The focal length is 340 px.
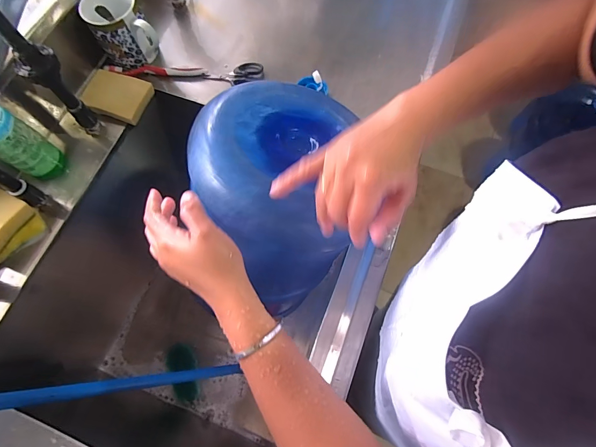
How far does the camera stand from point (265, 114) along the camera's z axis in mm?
431

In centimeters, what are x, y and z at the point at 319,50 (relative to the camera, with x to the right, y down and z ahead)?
(3.9, -31.9, 63.7)

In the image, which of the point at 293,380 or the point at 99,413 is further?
the point at 99,413

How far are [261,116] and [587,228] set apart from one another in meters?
0.338

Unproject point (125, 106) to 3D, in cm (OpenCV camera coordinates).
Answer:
(-29.1, -19.7, 58.0)

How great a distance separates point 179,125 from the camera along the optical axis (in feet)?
2.464

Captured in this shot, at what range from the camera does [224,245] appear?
1.026 ft

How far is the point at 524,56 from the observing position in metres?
0.326

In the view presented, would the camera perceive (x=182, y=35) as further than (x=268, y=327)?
Yes

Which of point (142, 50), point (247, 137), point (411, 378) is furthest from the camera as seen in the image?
point (142, 50)

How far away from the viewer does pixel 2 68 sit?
1.613 feet

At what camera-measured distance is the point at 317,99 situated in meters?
0.471

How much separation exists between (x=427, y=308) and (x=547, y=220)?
114mm

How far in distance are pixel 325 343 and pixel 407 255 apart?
3.378 ft

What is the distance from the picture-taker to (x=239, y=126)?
404 millimetres

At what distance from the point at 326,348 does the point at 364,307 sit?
0.076 meters

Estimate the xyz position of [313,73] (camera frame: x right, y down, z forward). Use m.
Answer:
(0.027, -0.253, 0.584)

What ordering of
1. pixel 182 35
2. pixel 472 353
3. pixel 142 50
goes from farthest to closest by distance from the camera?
pixel 182 35 → pixel 142 50 → pixel 472 353

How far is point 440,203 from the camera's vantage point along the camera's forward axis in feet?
4.953

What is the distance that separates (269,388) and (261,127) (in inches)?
11.31

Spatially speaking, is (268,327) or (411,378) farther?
(268,327)

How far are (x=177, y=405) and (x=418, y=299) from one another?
0.650 meters

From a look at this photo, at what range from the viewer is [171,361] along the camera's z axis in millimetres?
701
